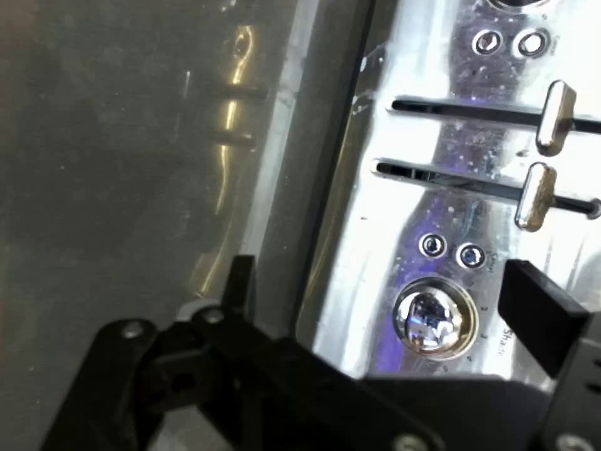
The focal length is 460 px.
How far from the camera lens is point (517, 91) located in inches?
8.53

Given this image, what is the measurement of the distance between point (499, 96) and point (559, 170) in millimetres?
45

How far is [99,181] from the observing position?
19.3 centimetres

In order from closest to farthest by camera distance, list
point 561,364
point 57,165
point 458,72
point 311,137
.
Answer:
point 561,364, point 57,165, point 458,72, point 311,137

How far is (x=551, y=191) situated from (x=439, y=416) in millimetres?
154

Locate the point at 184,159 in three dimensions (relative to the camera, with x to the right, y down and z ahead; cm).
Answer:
(-5.6, -3.2, 22.1)

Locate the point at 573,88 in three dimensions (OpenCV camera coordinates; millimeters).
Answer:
(121, -61, 205)

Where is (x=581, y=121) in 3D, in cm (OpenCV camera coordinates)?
(12.3, -4.6, 20.3)

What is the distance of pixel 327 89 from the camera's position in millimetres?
288

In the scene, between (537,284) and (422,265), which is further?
(422,265)

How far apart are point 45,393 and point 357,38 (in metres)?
0.250

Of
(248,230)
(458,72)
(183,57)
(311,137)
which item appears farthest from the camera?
(311,137)

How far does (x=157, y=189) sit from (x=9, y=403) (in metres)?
0.107

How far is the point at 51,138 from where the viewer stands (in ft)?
0.573

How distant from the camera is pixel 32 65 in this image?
164 millimetres

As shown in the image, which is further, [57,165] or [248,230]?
[248,230]

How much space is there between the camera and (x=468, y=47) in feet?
0.753

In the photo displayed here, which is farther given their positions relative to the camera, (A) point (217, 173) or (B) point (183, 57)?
(A) point (217, 173)

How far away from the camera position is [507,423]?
0.275ft

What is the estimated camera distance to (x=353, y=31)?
0.286 metres

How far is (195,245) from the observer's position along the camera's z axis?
23.9 cm
